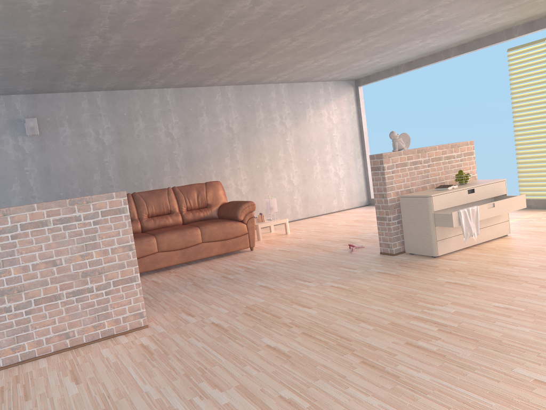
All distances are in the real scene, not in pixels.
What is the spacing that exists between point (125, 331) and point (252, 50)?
3632mm

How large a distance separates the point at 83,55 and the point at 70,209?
2.27 m

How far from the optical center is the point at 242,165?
8.06 meters

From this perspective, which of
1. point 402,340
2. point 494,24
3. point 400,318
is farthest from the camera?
point 494,24

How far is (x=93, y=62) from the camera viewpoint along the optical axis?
17.1ft

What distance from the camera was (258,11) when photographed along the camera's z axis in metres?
4.24

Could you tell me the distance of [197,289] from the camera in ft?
15.0

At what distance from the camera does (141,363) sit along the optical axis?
2.94m

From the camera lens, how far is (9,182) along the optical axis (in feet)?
20.8

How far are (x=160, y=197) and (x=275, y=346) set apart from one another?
3.88 metres

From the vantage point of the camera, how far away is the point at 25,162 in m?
6.43

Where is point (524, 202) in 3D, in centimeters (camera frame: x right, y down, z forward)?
(258, -2, 485)

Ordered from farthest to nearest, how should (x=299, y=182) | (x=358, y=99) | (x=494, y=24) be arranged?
(x=358, y=99), (x=299, y=182), (x=494, y=24)

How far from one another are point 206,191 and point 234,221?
2.64ft

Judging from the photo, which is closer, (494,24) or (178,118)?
(494,24)

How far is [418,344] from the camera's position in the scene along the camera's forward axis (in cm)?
267

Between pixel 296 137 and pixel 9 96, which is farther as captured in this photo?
pixel 296 137

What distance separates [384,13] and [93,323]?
399 centimetres

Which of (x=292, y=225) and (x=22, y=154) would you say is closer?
(x=22, y=154)

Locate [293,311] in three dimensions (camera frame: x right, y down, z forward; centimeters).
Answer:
(15, 80, 354)

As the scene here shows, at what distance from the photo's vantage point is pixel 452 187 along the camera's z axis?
15.7 feet

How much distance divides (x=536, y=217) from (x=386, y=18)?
10.2ft

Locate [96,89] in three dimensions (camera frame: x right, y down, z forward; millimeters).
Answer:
(-2523, -1645, 6770)
